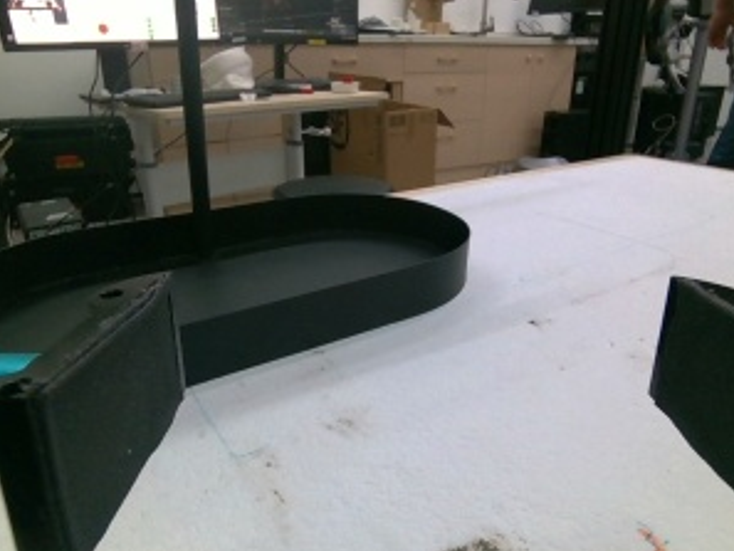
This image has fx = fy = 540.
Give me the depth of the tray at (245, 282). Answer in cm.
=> around 33.5 centimeters
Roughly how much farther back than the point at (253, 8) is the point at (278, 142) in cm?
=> around 51.8 centimeters
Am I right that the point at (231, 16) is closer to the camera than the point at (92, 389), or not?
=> no
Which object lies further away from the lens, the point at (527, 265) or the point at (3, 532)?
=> the point at (527, 265)
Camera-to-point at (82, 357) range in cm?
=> around 6.6 centimeters
